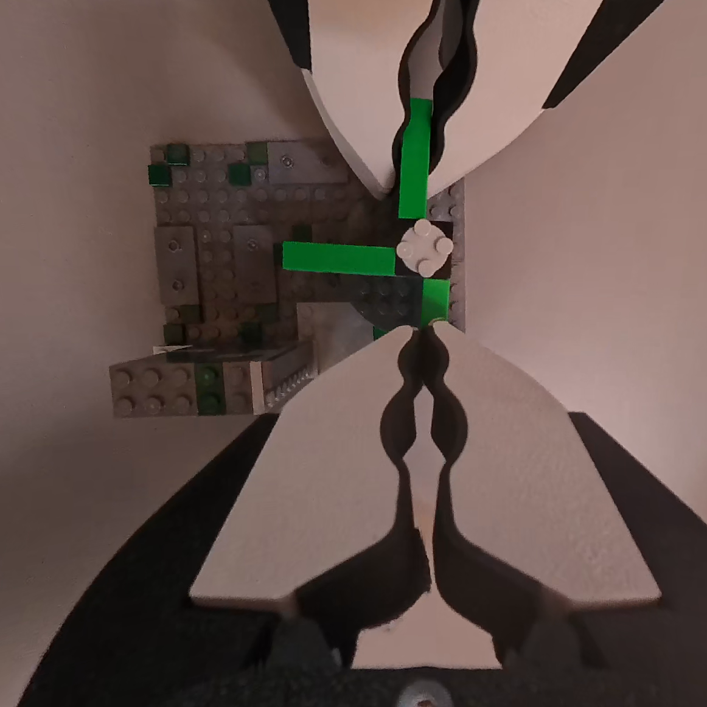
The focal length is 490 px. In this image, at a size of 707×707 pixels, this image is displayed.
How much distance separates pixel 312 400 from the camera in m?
0.101

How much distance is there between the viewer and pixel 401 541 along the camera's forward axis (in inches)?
2.81

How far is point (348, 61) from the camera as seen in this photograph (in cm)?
11.9

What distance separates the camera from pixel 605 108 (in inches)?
7.70

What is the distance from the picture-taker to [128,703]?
0.186ft

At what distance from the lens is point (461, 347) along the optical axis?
114 millimetres

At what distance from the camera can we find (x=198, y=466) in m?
0.238

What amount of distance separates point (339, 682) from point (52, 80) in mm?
253

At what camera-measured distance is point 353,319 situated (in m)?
0.218

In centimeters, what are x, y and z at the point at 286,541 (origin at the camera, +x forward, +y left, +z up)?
(7.3, 0.9, -2.7)

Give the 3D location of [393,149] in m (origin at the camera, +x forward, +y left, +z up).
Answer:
(0.142, -0.014, 0.058)

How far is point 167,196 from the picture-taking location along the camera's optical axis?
0.219 metres

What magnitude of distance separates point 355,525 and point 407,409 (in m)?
0.032

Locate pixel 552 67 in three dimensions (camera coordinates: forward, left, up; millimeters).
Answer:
(114, -49, 69)
